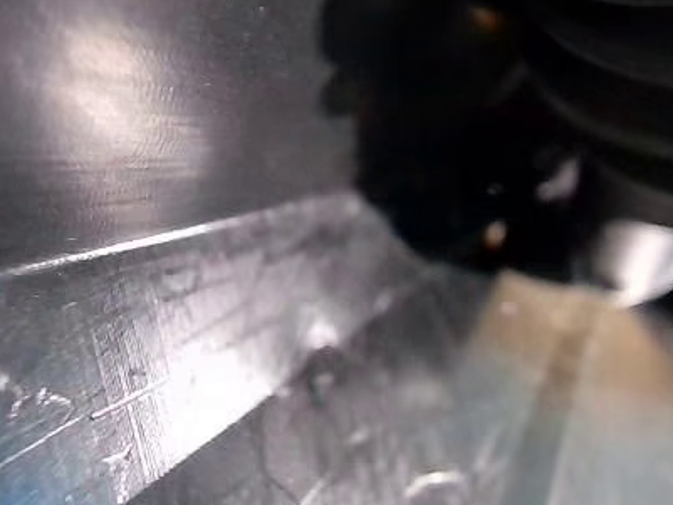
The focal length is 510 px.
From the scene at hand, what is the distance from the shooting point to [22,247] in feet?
0.19

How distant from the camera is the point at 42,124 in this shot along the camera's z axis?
54 mm

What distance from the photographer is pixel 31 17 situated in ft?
0.16

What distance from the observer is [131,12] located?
0.179 ft

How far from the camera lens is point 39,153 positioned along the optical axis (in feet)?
0.18

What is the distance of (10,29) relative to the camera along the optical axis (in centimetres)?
4.8

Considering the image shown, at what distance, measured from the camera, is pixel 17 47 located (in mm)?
49
